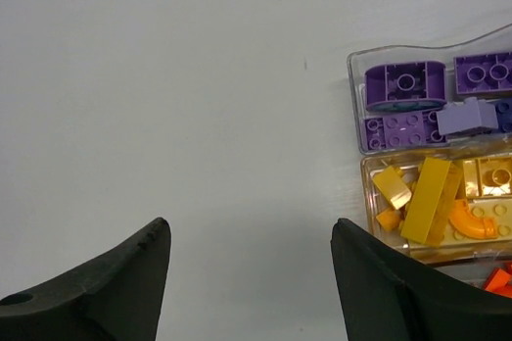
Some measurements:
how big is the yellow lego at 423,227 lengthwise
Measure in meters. Approximately 0.06 m.
